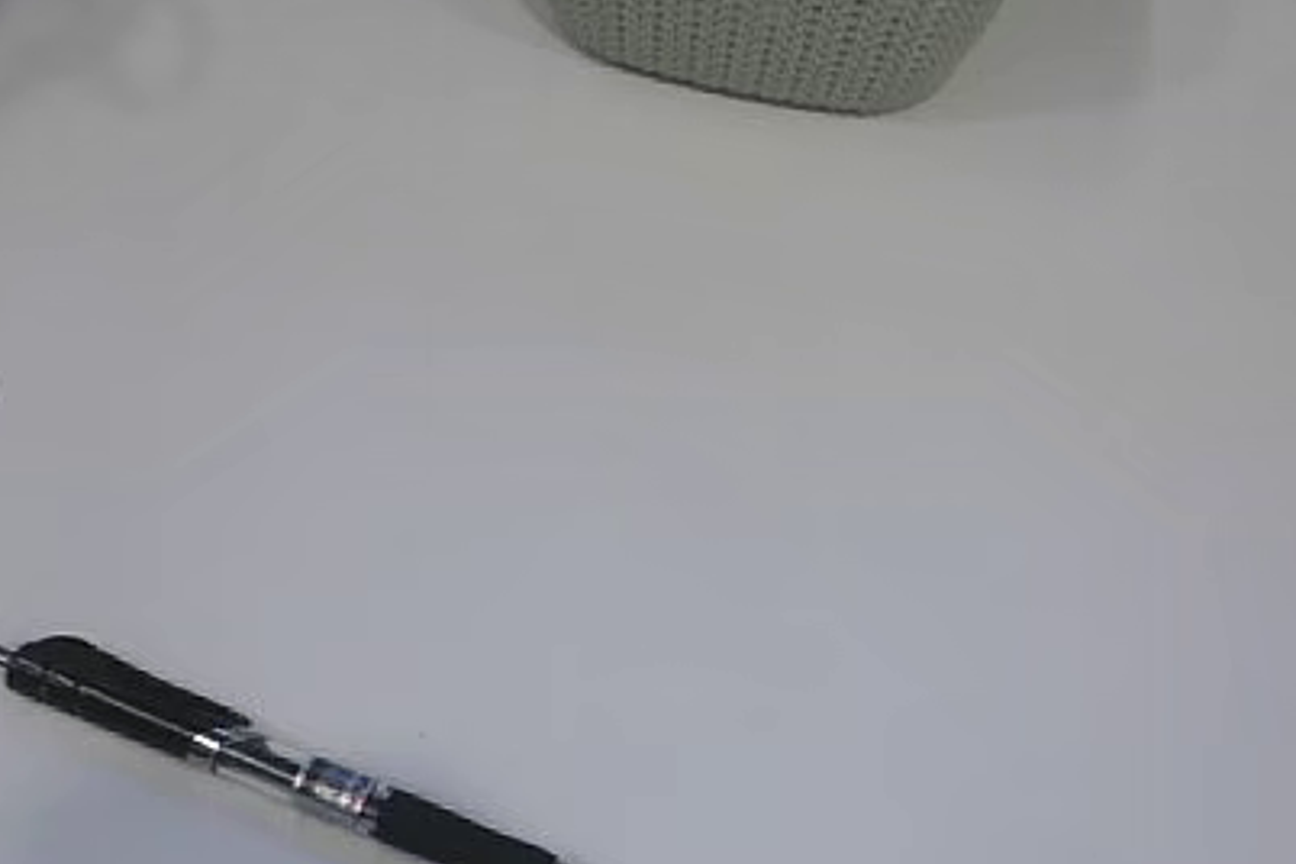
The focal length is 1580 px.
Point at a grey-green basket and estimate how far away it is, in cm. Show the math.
Pixel: (814, 14)
Endpoints: (559, 16), (991, 16)
Apparent span = 991 - 559 = 432 px
Real span ≈ 12.0 cm
Distance = focal length · real span / apparent span = 1580 · 12.0 / 432 = 43.9 cm
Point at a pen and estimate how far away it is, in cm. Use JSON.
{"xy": [66, 675], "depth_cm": 33.8}
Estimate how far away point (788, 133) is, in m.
0.46
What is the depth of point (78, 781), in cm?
33.7
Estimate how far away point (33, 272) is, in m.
0.39
